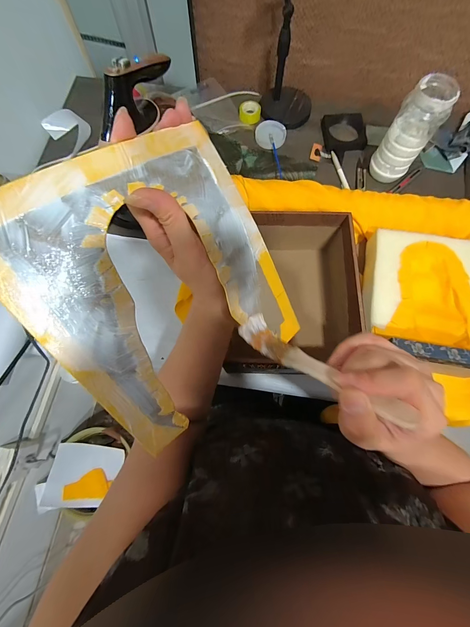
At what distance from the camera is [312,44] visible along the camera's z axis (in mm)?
590

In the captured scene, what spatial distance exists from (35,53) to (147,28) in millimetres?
256

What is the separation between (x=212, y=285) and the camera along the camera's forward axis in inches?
8.51

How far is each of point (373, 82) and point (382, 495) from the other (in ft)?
2.738

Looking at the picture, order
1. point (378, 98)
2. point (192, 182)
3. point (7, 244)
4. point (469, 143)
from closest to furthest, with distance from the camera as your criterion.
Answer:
1. point (7, 244)
2. point (192, 182)
3. point (469, 143)
4. point (378, 98)

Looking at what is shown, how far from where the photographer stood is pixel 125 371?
19.0cm

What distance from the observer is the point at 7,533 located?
2.384ft

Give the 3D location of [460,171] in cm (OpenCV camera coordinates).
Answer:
(51.2, -32.2, 58.9)

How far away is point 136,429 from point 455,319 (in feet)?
1.671

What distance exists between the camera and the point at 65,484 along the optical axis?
83.6 cm

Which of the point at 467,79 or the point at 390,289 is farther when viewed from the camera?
the point at 467,79

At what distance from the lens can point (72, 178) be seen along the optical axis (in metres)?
0.163

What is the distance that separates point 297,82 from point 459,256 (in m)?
0.571

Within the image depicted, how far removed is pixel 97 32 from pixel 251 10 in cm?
37.3

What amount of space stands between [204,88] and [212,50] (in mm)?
76

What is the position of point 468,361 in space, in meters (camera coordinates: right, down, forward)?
(0.333, 0.069, 0.369)

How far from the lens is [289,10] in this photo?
1.582 ft

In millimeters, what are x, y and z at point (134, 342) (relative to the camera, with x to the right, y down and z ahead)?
(-73, 21, 190)

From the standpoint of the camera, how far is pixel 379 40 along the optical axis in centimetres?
55.9

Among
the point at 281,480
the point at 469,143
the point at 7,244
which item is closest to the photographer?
the point at 7,244

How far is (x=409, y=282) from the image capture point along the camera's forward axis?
46.0cm

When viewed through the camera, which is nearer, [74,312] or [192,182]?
[74,312]

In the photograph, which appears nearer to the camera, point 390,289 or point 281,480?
point 281,480
